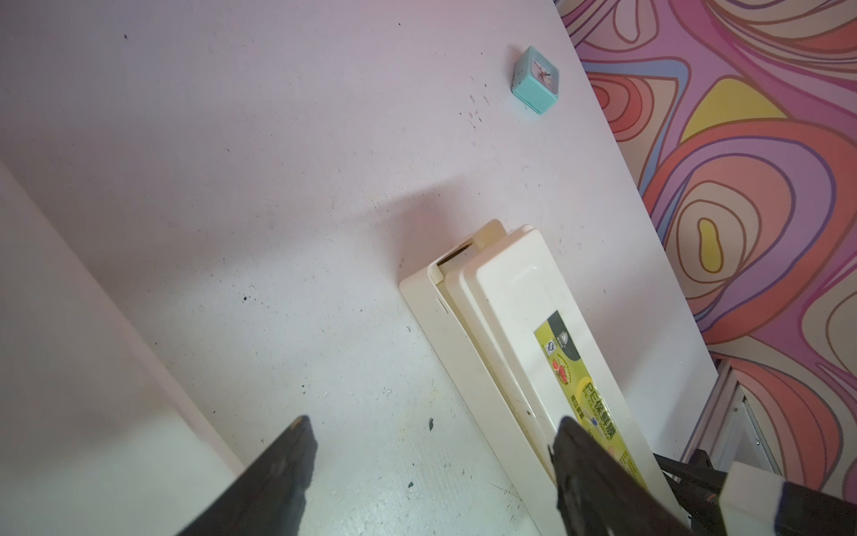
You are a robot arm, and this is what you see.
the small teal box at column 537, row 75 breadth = 7.6 cm.
